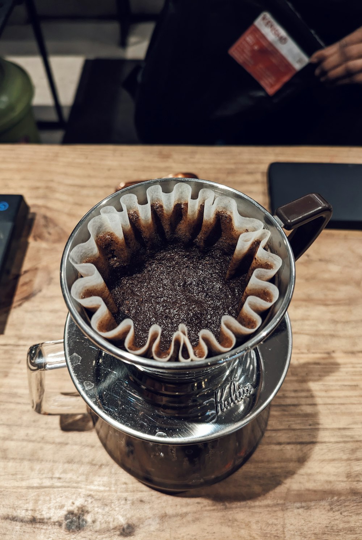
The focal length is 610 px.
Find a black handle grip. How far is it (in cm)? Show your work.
Position in the image: (304, 220)
Opposite edges: (294, 257), (318, 193)
Apparent span = √((318 - 294)² + (257 - 193)²) = 68 px
True span ≈ 3.5 cm
Depth = focal length × true span / apparent span = 610 × 3.5 / 68 = 31.4 cm
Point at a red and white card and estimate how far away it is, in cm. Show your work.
Position in the image: (268, 53)
Opposite edges: (249, 26), (288, 79)
Apparent span = √((288 - 249)² + (79 - 26)²) = 66 px
True span ≈ 5.9 cm
Depth = focal length × true span / apparent span = 610 × 5.9 / 66 = 54.5 cm
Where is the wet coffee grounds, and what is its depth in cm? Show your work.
Position in the image: (177, 292)
Opposite edges: (113, 298), (245, 283)
Apparent span = √((245 - 113)² + (298 - 283)²) = 133 px
True span ≈ 7.0 cm
Depth = focal length × true span / apparent span = 610 × 7.0 / 133 = 32.1 cm
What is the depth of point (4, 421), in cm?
38.3
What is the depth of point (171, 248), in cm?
33.9
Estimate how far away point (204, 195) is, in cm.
32.5
